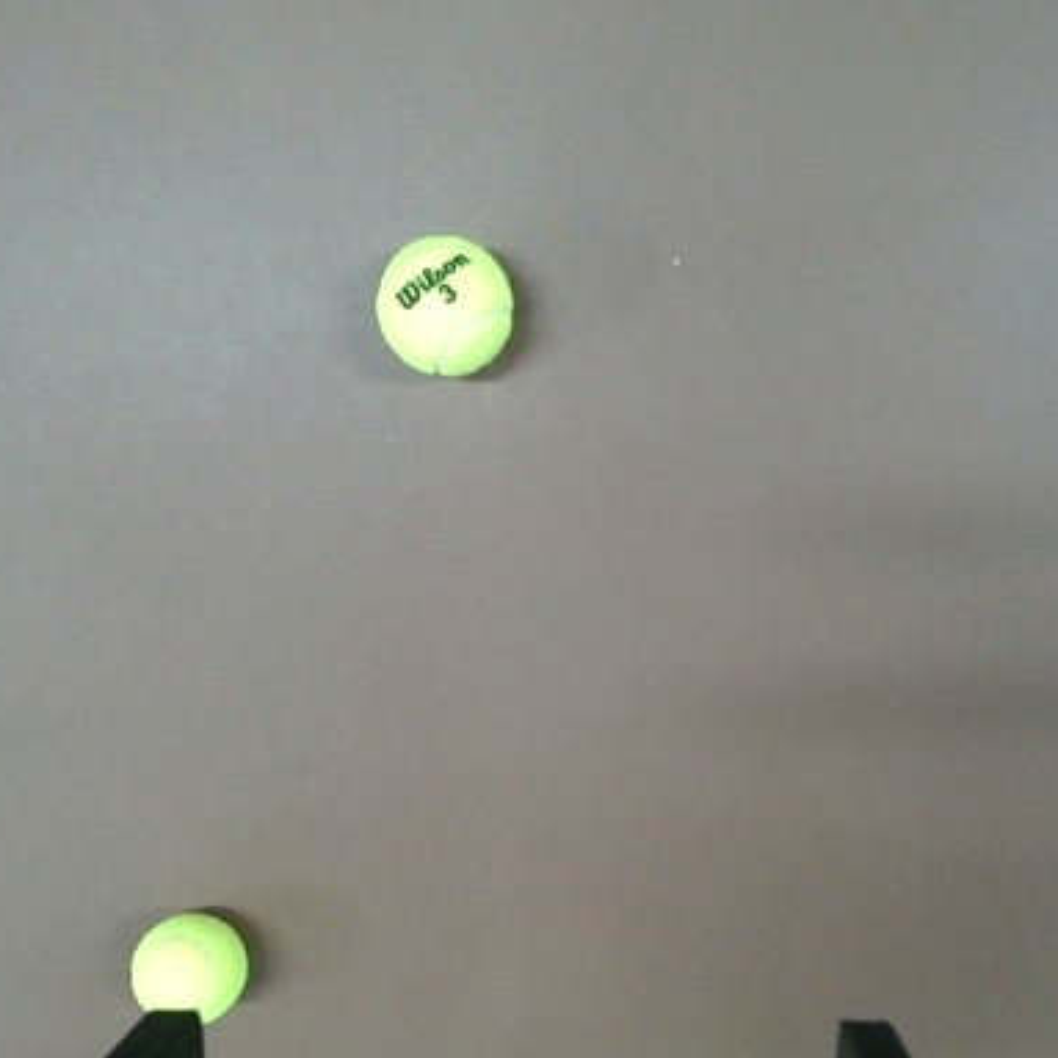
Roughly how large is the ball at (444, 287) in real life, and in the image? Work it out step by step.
Actual size: about 6.6 cm
Edge pixels: (444, 236), (444, 374)
Size in the image = 374 - 236 = 138 px
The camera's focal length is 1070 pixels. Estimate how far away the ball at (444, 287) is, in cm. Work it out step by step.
Distance = focal length * actual size / size in the image = 1070 * 6.6 / 138 = 51.2 cm
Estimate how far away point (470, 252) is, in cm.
52.7
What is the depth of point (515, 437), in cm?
59.8
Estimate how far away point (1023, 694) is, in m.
0.629
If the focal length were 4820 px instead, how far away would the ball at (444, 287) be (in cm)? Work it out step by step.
Distance = focal length * actual size / size in the image = 4820 * 6.6 / 138 = 230.5 cm
